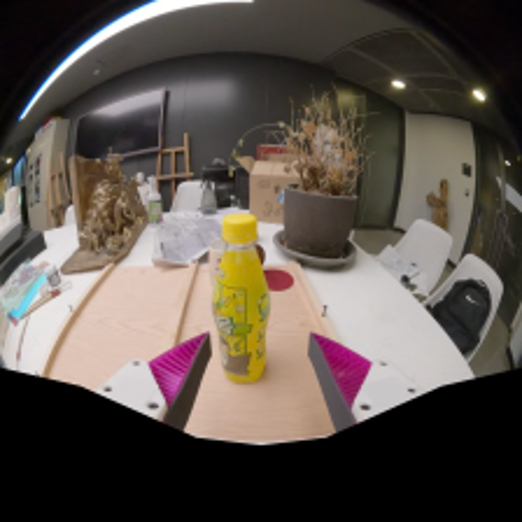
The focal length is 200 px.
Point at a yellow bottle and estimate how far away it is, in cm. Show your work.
Location: (241, 297)
Edge pixels: (213, 298), (269, 298)
Span in the image = 269 - 213 = 56 px
Real span ≈ 5.4 cm
Distance from the camera = focal length · real span / span in the image = 200 · 5.4 / 56 = 19.3 cm
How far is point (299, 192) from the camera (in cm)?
50.5
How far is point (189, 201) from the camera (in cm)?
177.7
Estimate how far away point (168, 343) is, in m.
0.286
